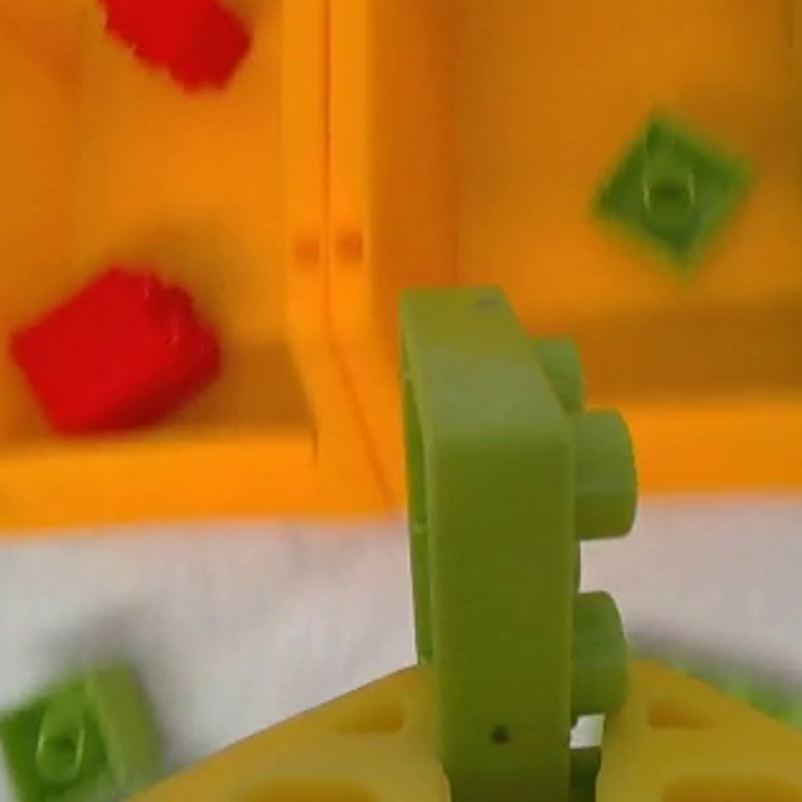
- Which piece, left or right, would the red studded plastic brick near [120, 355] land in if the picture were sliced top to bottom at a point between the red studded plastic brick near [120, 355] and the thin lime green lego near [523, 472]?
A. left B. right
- A
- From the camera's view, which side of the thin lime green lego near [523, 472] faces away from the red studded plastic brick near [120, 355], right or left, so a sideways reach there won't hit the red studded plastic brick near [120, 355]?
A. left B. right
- B
